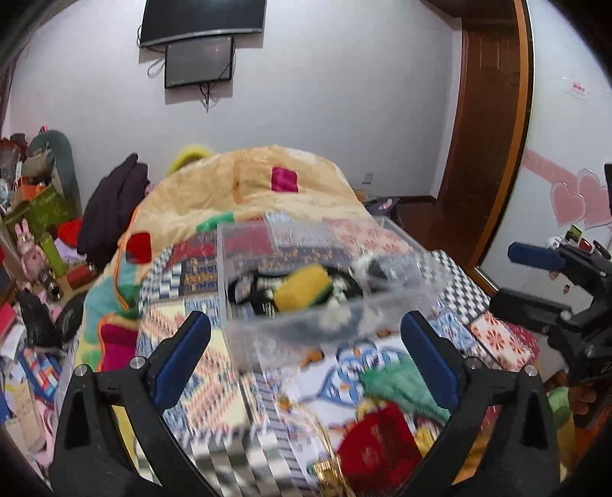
Query: What's the depth to pixel 313,150? (Unit: m)
Result: 1.53
Query: What's the depth of pixel 239,383 in this frame? (Unit: m)
Result: 0.19
Query: How far from the camera would you say pixel 230,298 is? (Unit: m)
Result: 0.24
Query: Does pixel 477,147 fall at a range of less than 3.5 metres from the camera?
Result: yes
Query: I need to know: is pixel 460,136 over 0.7 metres from the camera?
Result: yes
Query: In this image, is pixel 414,137 over 3 metres away from the camera?
Result: no
Query: Looking at this photo, what's the depth of pixel 378,150? (Unit: m)
Result: 1.69
